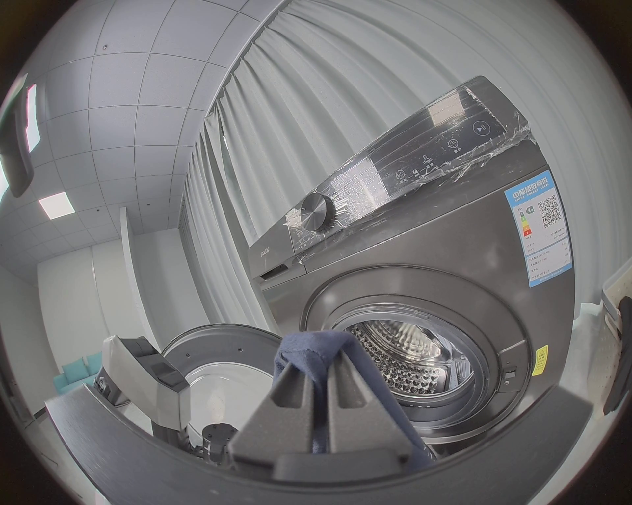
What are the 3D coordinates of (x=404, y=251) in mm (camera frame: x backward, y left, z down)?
(-202, -110, -1)

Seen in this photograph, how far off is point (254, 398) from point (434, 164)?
53.8cm

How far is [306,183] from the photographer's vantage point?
92.8 centimetres

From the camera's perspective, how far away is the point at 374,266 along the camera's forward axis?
0.780 ft

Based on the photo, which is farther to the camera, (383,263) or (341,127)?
(341,127)

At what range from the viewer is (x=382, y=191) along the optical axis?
0.195 metres

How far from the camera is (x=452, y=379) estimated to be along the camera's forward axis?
34.5 centimetres

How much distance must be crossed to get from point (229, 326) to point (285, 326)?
14.7 cm

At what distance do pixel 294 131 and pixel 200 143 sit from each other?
5.227 feet

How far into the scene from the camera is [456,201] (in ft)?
0.490

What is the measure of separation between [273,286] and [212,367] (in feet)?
0.803

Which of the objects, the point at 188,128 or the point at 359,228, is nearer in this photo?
the point at 359,228

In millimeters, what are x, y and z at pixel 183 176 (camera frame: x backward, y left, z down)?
(-2360, 2319, -1313)

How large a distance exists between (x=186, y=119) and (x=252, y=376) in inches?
108.22

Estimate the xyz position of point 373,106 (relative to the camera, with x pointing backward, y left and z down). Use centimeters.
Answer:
(-64.2, -27.2, -69.8)

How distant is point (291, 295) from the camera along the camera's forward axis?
37.8cm

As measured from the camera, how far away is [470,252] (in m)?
0.152

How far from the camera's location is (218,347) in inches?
12.59

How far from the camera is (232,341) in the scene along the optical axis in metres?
0.331

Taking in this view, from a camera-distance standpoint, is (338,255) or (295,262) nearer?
(338,255)

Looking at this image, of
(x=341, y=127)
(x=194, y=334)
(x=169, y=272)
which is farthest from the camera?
(x=169, y=272)

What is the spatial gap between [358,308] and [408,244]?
13.9 cm

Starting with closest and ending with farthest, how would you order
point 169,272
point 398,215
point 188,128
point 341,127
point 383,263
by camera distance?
point 398,215
point 383,263
point 341,127
point 188,128
point 169,272
